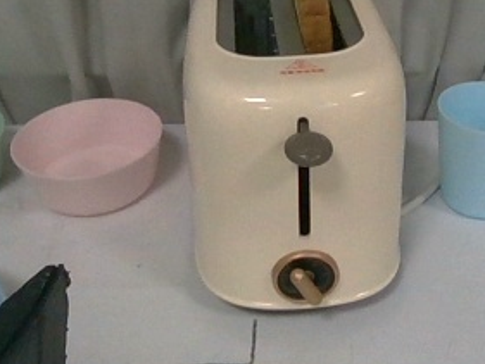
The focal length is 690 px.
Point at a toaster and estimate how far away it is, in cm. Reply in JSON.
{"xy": [296, 133], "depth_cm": 35.0}
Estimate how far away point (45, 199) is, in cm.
52.2
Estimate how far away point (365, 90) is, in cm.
36.4
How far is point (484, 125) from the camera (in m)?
0.53
